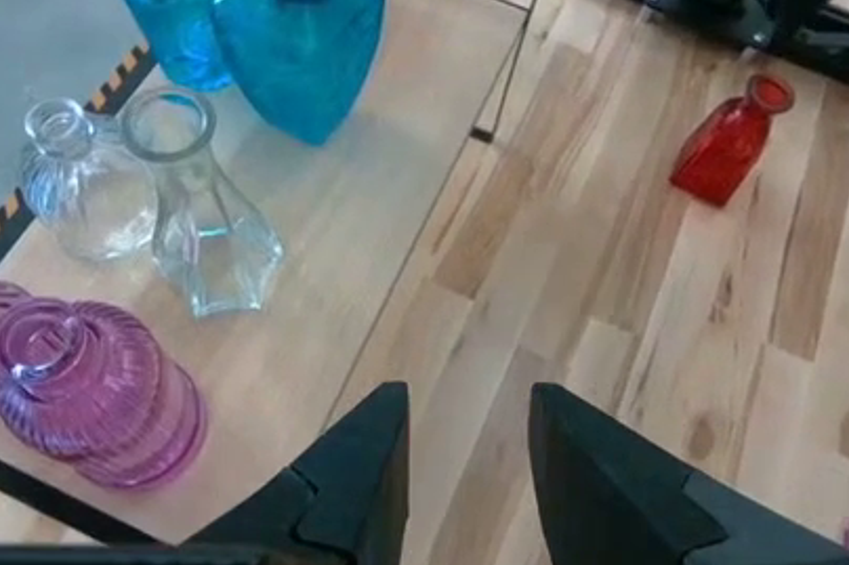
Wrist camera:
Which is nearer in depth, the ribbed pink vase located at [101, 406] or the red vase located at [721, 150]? The ribbed pink vase.
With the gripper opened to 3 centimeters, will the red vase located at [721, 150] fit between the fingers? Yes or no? No.
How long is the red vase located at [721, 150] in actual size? 11.3 centimeters.
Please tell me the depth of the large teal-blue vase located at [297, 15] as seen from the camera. 33.1 centimeters.
